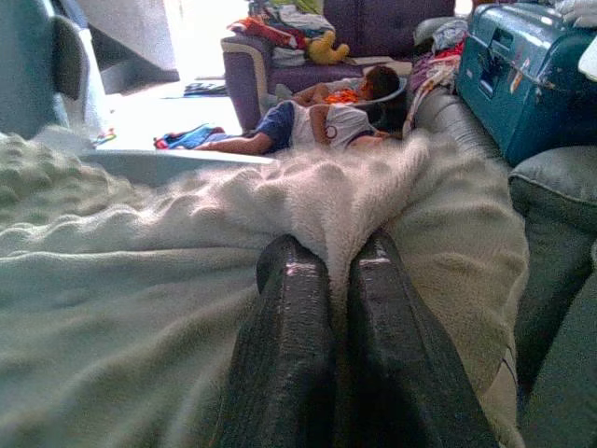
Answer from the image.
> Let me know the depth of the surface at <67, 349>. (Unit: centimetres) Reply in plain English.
From where the picture was taken, the surface at <67, 349> is about 9.7 cm away.
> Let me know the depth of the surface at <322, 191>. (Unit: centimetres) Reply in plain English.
From where the picture was taken, the surface at <322, 191> is about 9.1 cm away.
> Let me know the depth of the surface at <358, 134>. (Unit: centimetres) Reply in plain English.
From where the picture was taken, the surface at <358, 134> is about 121.8 cm away.
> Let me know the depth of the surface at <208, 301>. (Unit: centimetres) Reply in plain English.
From where the picture was taken, the surface at <208, 301> is about 10.6 cm away.
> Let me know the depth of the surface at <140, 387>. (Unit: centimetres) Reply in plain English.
From where the picture was taken, the surface at <140, 387> is about 8.4 cm away.
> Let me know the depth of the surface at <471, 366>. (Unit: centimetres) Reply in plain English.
From where the picture was taken, the surface at <471, 366> is about 8.7 cm away.
